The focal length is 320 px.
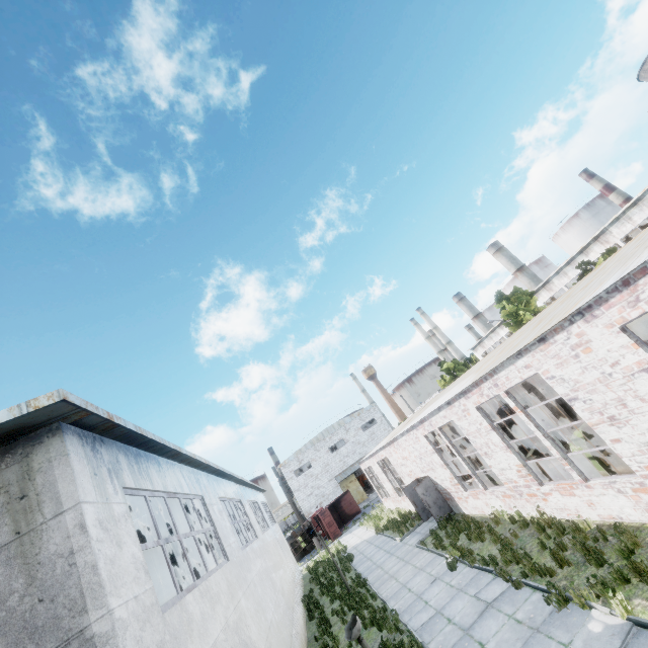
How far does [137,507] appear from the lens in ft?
36.9

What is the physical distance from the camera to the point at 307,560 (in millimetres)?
34594

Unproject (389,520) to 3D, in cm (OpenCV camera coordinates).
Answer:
(505, 1524, 2508)

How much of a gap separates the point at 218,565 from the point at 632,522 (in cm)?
1108

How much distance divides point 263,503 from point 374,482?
11.0 m

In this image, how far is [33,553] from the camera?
13.7 feet

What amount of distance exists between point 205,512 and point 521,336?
12293mm

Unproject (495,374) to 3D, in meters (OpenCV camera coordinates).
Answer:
(5.52, 1.61, 10.43)

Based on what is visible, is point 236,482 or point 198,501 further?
point 236,482

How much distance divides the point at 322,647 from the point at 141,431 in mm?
13180

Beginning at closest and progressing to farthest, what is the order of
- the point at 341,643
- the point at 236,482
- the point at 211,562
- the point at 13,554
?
the point at 13,554 → the point at 341,643 → the point at 236,482 → the point at 211,562

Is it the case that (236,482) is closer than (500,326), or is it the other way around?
(236,482)

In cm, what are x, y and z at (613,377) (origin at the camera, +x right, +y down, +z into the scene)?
(648, 119, 727)

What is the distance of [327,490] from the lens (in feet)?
161

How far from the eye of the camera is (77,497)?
4492mm

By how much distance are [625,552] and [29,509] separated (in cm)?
1167

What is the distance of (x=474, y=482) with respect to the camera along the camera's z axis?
68.4 ft

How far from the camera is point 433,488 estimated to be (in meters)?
18.8

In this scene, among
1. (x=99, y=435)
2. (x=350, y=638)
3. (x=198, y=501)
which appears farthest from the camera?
(x=198, y=501)

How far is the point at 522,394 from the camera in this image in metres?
13.8

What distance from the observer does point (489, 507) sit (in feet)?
48.0

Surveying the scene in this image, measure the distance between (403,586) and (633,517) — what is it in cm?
952

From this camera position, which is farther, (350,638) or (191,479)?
(191,479)
